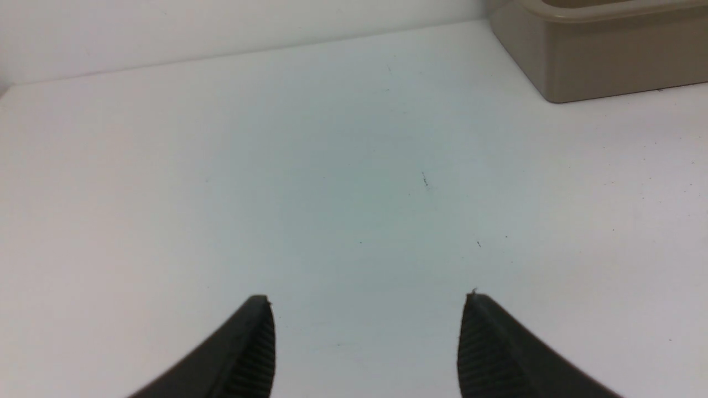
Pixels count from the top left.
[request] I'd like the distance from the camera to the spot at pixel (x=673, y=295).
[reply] 281 millimetres.
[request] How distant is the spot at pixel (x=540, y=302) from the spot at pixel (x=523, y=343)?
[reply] 210 millimetres.
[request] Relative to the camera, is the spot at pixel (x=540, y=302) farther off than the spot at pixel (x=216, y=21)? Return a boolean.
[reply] False
